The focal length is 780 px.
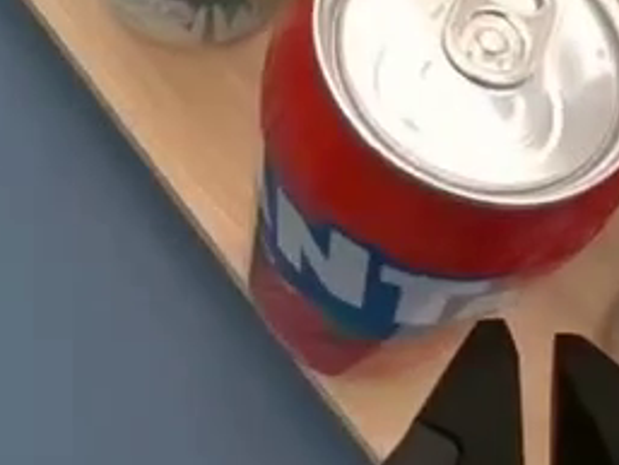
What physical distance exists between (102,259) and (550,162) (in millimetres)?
186

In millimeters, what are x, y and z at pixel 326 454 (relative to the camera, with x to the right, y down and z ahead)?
(6, 70, 249)

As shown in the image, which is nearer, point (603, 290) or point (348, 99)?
point (348, 99)

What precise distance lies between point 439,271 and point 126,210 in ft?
0.566

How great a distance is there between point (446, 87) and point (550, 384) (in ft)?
0.158

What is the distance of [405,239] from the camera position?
0.119 m

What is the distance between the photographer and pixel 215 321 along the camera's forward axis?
0.263 meters

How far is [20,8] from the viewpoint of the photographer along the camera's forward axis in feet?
0.979

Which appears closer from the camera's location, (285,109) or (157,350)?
(285,109)

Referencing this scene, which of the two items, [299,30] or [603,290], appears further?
[603,290]

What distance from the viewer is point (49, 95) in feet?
0.944

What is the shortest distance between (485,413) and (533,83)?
5.9 centimetres

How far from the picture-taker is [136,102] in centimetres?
24.0

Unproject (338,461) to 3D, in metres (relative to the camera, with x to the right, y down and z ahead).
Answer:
(0.010, 0.072, 0.248)

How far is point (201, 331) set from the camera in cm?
26.1

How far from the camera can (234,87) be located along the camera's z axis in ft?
0.795

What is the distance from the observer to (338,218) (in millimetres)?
123
